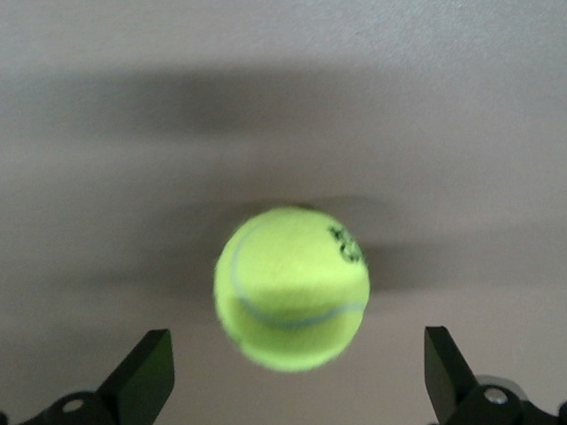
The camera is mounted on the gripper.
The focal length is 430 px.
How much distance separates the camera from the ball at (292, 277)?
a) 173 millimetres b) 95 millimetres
a
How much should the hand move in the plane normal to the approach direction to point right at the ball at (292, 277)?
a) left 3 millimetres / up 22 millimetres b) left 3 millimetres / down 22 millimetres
a
